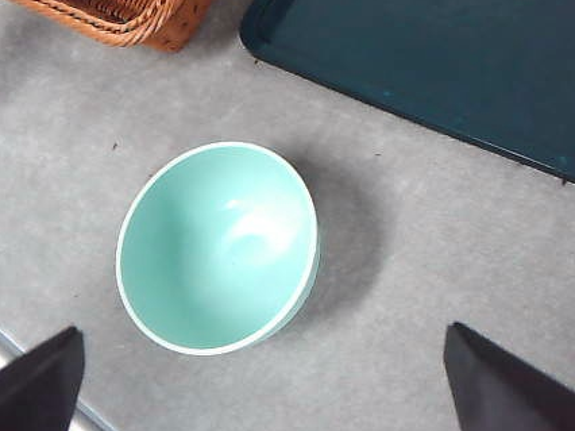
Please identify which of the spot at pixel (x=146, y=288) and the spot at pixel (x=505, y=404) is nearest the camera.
spot at pixel (x=505, y=404)
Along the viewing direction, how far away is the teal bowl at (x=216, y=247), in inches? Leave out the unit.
15.3
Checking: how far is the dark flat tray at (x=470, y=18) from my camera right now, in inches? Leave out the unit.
15.0
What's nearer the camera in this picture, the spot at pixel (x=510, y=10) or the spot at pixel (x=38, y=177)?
spot at pixel (x=510, y=10)
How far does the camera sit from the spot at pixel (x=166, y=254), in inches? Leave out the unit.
14.8
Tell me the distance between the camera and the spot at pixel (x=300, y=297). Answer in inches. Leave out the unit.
12.5
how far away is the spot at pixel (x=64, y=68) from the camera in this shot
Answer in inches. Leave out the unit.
19.4
